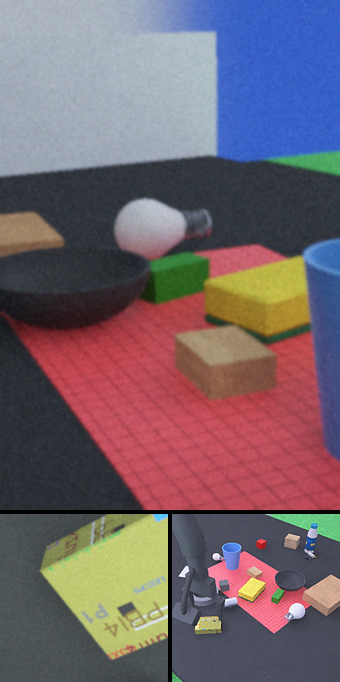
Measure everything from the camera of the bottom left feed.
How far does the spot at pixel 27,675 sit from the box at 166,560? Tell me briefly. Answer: They're about 0.112 metres apart.
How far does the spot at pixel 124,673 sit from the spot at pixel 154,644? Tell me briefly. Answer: They're about 0.026 metres apart.
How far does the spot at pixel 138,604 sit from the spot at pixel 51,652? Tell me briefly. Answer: They're about 0.068 metres apart.
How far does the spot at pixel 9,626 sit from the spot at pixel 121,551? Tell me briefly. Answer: They're about 0.082 metres apart.
